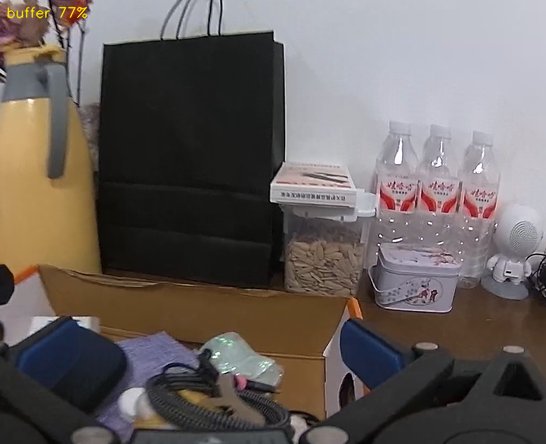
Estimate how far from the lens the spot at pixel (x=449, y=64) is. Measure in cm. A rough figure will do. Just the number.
52
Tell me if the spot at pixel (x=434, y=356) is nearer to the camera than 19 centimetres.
yes
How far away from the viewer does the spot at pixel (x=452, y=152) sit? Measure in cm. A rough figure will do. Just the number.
53
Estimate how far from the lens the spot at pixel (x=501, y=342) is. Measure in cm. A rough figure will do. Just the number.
40
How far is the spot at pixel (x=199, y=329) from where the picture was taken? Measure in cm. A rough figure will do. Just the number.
37
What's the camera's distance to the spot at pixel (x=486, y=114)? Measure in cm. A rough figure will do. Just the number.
53
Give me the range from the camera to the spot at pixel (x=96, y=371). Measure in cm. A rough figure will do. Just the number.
25
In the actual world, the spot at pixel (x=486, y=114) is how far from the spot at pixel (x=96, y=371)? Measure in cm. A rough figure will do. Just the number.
59
